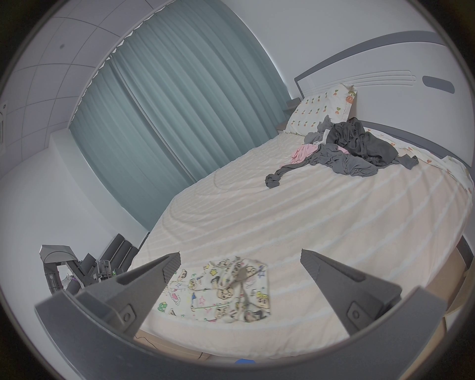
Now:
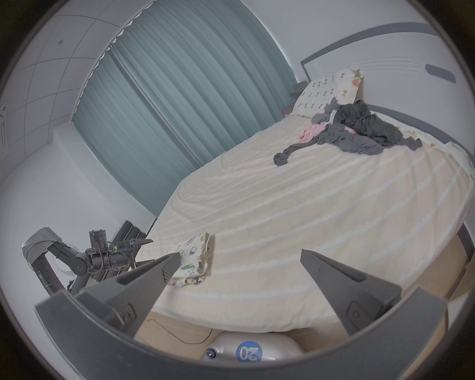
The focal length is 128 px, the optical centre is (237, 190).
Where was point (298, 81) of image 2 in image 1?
[292, 97]
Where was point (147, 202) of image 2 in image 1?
[140, 216]
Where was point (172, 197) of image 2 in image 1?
[164, 213]
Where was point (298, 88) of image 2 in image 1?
[292, 105]
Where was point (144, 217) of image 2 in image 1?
[136, 231]
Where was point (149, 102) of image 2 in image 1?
[145, 116]
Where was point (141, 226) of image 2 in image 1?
[133, 240]
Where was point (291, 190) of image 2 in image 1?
[282, 216]
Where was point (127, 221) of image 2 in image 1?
[119, 234]
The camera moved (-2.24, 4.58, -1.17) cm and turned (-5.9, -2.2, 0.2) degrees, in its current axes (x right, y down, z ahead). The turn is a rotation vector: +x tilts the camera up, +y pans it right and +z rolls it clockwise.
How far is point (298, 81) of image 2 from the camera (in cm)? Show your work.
In image 1: (292, 97)
Lens distortion: too large to triangulate
Depth by eye ≈ 115.9 cm
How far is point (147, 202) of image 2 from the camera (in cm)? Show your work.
In image 1: (140, 216)
Lens distortion: too large to triangulate
Depth by eye ≈ 224.8 cm
